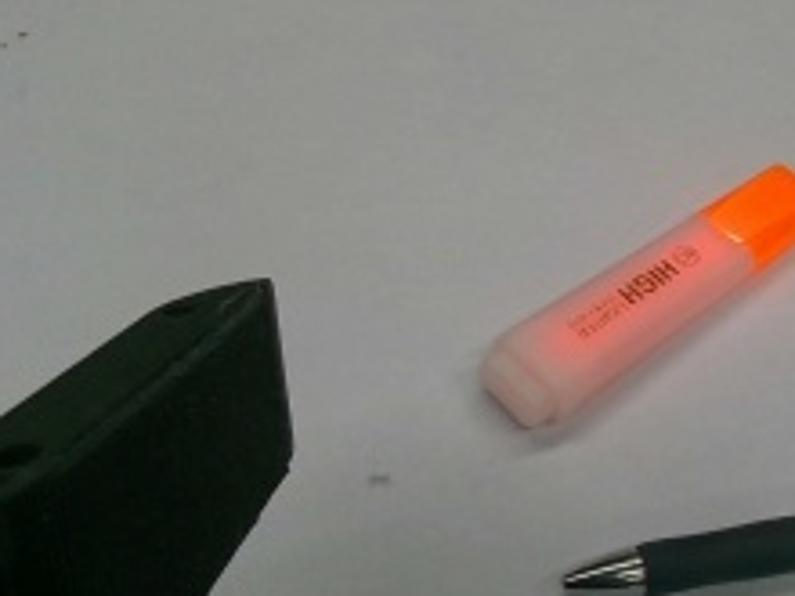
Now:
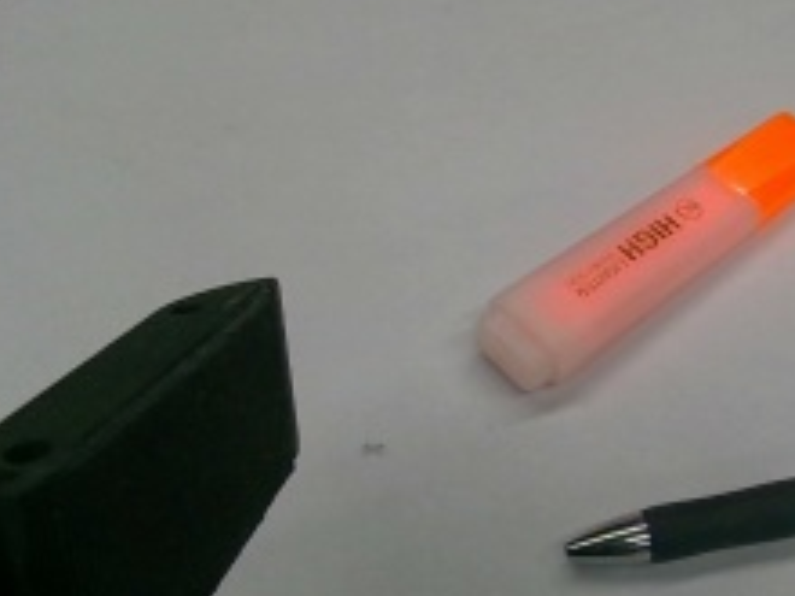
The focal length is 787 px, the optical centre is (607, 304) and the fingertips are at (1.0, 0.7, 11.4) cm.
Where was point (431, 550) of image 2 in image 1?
[432, 580]
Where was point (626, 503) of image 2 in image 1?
[622, 538]
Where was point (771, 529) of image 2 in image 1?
[760, 566]
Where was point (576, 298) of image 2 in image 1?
[577, 338]
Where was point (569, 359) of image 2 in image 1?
[569, 397]
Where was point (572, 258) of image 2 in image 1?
[575, 300]
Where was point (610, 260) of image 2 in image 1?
[610, 303]
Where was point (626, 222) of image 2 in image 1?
[627, 266]
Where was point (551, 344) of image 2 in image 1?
[552, 383]
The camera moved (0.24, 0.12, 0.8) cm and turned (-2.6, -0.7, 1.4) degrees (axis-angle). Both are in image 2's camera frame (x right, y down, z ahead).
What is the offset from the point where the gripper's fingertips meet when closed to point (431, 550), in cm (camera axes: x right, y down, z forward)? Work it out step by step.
Match in image 1: (432, 580)
Lens distortion: small
With the camera's turn undone = (432, 580) rotated by (2.6, 0.7, -1.4) degrees = (451, 544)
Disparity in x = 451 - 431 = 20 px
Pixels from centre = 451 - 607 = -156 px
Depth = (focal length · move right - pixels from centre · move ahead) / disparity = (787 · 0.24 - (-156) · 0.8) / 20 = (188.88 - (-124.8)) / 20 = 313.68 / 20 = 15.7 cm
Right of the camera = (x - centre x) · depth / focal length = (431 - 607) · 15.7 / 787 = -3.5 cm
Down from the camera = (y - centre y) · depth / focal length = (550 - 304) · 15.7 / 787 = 4.9 cm
Offset = (right, down, depth) - fingertips = (-3.5, 4.9, 15.7) - (1.0, 0.7, 11.4) = (-4.5, 4.2, 4.3) cm
Between the fingers? no
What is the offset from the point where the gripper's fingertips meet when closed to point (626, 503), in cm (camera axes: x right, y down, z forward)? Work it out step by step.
Match in image 1: (622, 538)
Lens distortion: small, but the parallax is too slight for a reliable depth
Depth ≈ 16.8 cm
Right of the camera = (x - centre x) · depth / focal length = (626 - 607) · 16.8 / 787 = 0.4 cm
Down from the camera = (y - centre y) · depth / focal length = (503 - 304) · 16.8 / 787 = 4.2 cm
Offset = (right, down, depth) - fingertips = (0.4, 4.2, 16.8) - (1.0, 0.7, 11.4) = (-0.6, 3.5, 5.4) cm
Between the fingers? no
